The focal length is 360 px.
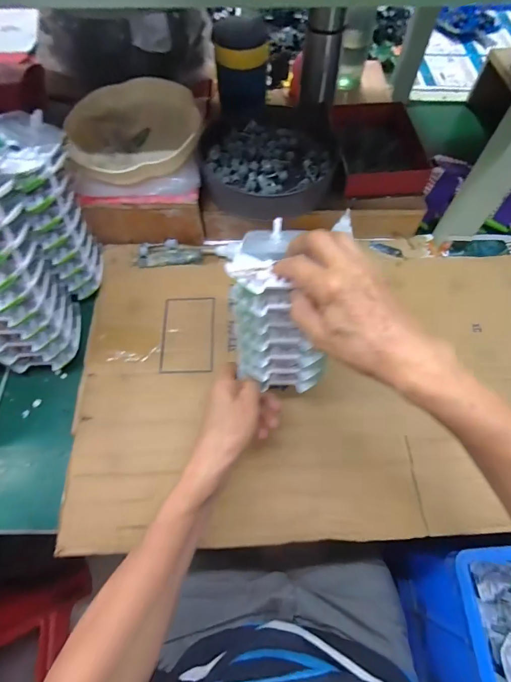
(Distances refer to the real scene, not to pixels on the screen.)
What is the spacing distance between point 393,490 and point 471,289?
323 millimetres

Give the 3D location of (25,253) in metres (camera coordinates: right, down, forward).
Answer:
(-0.254, -0.096, 0.401)

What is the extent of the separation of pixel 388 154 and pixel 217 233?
31.0 cm

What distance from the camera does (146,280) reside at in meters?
0.576

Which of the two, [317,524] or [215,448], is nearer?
[215,448]

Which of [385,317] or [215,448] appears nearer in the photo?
[385,317]

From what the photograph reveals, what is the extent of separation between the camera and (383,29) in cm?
89.8

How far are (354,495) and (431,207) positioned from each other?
51.4cm

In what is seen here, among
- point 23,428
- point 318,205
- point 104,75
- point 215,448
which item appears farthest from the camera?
point 104,75

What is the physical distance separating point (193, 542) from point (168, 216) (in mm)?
435

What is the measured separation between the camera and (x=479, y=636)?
0.421 meters

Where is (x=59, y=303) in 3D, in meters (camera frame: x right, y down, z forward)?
(-0.259, -0.049, 0.477)

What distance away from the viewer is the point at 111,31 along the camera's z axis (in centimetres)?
56.5

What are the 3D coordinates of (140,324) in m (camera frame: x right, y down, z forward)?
(-0.173, -0.025, 0.545)

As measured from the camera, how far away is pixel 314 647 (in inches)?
16.40

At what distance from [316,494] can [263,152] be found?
1.699 ft

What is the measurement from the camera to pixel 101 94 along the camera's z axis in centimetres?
56.6

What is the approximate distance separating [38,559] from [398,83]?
3.872ft

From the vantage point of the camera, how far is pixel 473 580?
1.961 feet

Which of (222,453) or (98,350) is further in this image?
(98,350)

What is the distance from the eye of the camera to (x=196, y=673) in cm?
41.3

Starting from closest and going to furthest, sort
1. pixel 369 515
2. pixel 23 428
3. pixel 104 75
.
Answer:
pixel 369 515 < pixel 23 428 < pixel 104 75

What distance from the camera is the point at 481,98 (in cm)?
74.7
